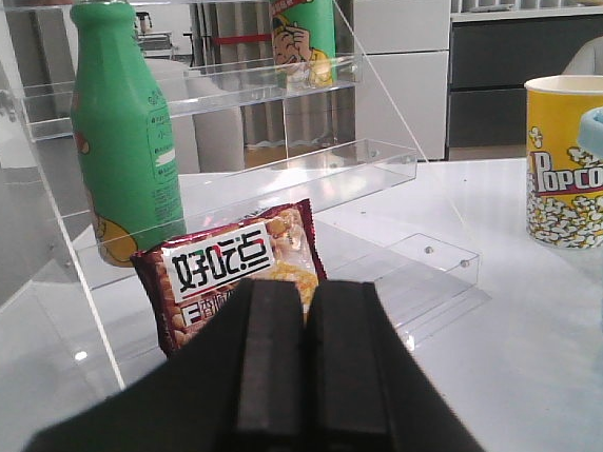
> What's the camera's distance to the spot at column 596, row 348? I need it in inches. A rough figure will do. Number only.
17
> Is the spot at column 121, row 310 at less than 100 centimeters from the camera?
yes
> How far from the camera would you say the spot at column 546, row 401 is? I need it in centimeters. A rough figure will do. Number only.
37
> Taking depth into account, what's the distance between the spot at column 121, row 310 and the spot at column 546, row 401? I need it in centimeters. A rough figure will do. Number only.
39
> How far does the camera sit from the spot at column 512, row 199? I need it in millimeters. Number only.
731
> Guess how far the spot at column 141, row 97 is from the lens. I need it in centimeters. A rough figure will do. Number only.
35
